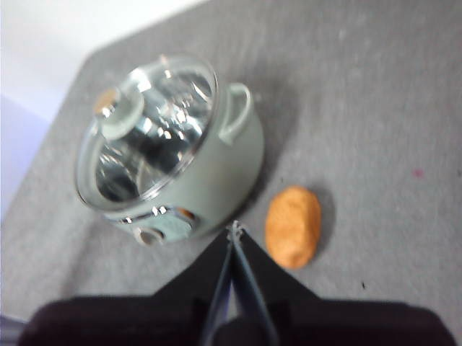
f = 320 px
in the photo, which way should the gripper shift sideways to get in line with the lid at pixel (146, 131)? left
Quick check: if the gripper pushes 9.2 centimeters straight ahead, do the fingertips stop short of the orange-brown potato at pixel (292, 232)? yes
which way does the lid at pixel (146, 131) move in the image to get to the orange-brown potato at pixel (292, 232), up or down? down
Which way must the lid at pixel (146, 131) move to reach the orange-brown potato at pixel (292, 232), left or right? right
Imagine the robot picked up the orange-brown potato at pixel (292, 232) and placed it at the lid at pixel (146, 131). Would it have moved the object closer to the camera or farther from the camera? farther
